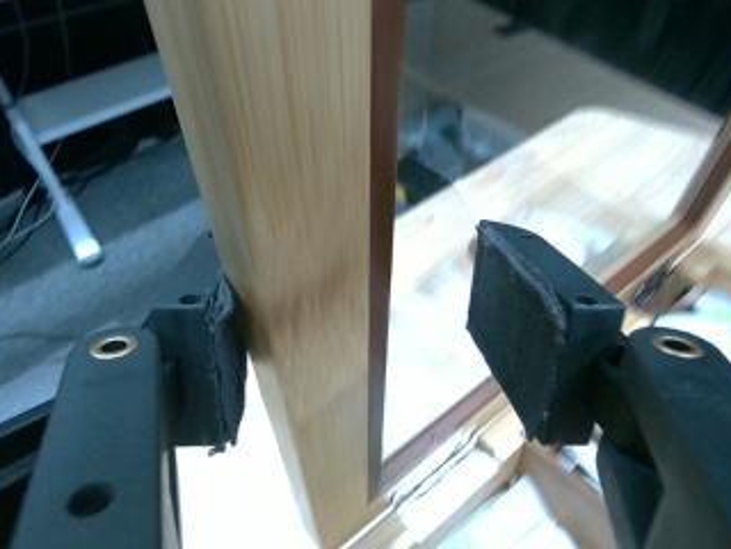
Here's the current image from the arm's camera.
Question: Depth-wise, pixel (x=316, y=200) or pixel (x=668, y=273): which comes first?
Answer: That would be pixel (x=316, y=200).

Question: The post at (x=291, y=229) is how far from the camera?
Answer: Its depth is about 7.6 cm.

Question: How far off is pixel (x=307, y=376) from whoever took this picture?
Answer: About 9.5 cm.

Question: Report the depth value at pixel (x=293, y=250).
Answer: The depth is 7.8 cm.

